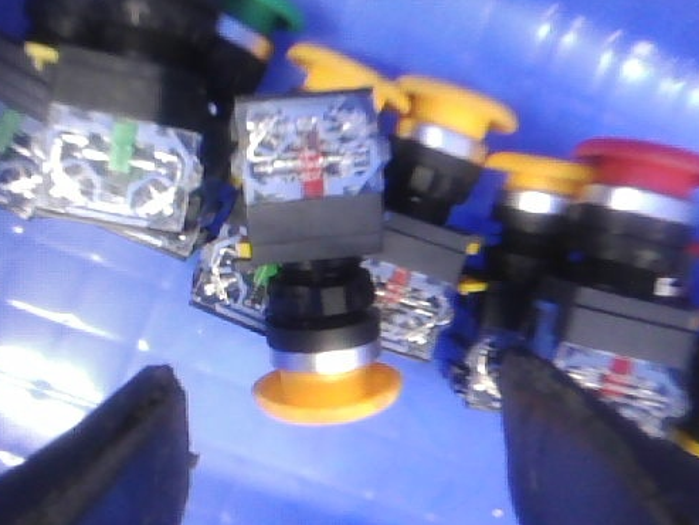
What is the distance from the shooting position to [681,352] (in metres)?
0.17

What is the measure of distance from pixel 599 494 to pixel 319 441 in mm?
145

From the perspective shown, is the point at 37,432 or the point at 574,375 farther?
the point at 37,432

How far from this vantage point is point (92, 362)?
0.21m

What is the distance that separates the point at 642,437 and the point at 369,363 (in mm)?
89

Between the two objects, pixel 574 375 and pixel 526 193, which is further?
pixel 526 193

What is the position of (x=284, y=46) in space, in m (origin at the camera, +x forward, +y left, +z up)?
(0.207, 0.020, 0.065)

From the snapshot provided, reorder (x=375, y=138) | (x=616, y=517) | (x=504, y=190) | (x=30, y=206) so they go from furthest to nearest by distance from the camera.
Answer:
1. (x=504, y=190)
2. (x=30, y=206)
3. (x=375, y=138)
4. (x=616, y=517)

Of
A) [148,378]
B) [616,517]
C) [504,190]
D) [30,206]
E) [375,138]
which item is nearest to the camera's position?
[616,517]

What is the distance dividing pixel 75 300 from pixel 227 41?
9.1 cm

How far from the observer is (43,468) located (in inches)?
3.17

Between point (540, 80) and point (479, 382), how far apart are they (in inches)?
3.82

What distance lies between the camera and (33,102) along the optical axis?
0.18m

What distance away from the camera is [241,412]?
0.720 ft

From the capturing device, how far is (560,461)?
0.10 m

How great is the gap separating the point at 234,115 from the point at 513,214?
0.09 meters

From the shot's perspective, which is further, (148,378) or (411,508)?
(411,508)

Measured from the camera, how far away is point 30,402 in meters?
0.21

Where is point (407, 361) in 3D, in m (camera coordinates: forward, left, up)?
(0.226, -0.019, -0.032)

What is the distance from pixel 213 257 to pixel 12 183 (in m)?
0.05

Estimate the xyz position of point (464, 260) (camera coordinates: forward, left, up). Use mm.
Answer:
(196, -32, 1)

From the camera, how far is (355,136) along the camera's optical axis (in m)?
0.16

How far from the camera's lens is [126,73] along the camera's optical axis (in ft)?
0.50
